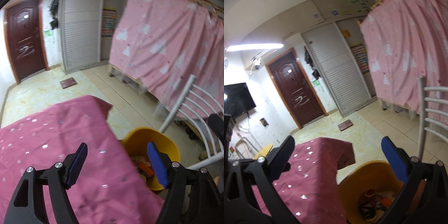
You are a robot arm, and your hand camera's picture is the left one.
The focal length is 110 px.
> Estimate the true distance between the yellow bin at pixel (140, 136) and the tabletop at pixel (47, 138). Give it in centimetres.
About 33.1 centimetres
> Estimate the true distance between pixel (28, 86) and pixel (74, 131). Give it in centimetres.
About 220.1 centimetres
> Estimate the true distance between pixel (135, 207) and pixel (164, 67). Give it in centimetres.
About 122.1 centimetres
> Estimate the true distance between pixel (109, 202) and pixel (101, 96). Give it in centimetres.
About 138.8 centimetres
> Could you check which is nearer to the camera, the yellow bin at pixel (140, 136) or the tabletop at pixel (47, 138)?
The tabletop
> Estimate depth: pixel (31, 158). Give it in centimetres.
About 17.2 centimetres
